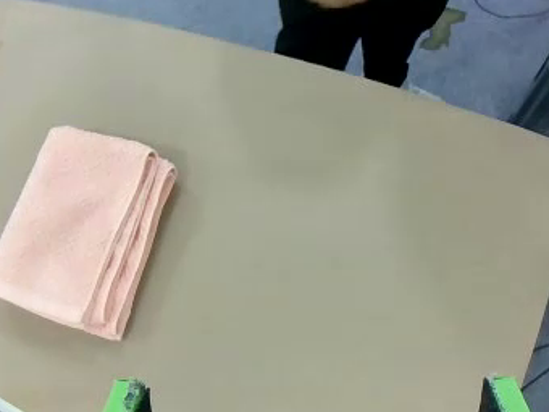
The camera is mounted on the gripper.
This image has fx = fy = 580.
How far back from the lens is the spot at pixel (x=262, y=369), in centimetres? 68 centimetres
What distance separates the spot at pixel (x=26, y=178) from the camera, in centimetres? 82 centimetres
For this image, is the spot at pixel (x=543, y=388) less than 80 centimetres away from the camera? no
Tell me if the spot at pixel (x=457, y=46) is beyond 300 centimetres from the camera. no
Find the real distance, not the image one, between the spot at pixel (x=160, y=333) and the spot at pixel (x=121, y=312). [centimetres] 6 centimetres
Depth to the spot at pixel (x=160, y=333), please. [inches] 28 inches
